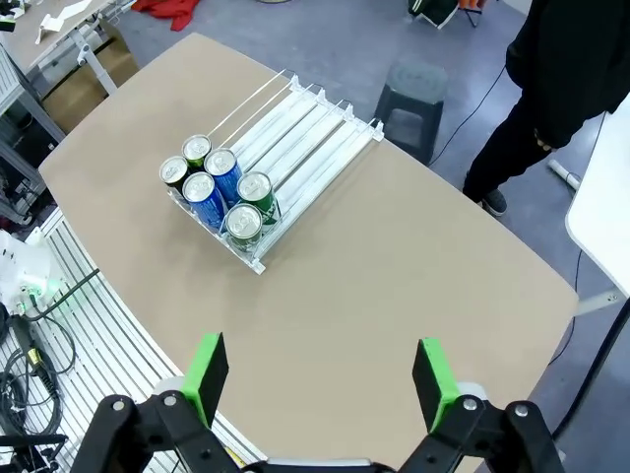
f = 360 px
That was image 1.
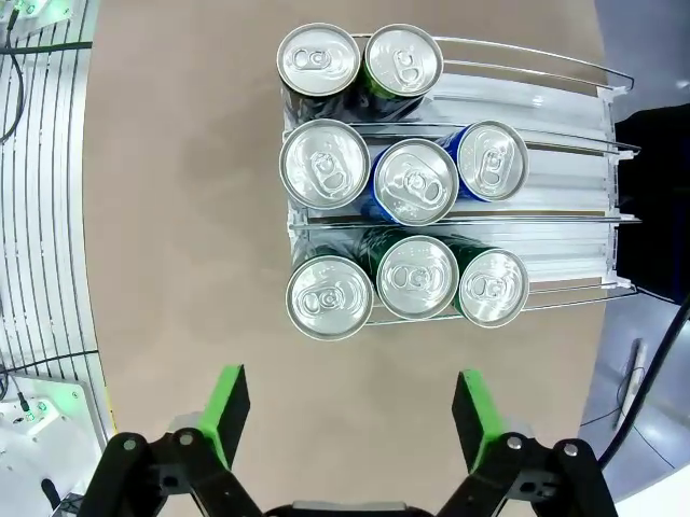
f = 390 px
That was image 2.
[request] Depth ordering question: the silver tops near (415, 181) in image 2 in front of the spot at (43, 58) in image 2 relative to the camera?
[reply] Yes
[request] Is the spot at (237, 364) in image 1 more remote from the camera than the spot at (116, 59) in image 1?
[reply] No
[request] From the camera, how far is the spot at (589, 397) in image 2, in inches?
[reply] About 58.8 inches
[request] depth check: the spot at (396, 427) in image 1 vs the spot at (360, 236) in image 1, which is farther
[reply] The spot at (360, 236) in image 1
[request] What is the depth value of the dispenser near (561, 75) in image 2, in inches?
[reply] About 13.7 inches
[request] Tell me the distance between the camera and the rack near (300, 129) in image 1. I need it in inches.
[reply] About 27.8 inches
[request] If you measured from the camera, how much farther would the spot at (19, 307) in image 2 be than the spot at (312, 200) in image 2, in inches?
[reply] About 10.0 inches
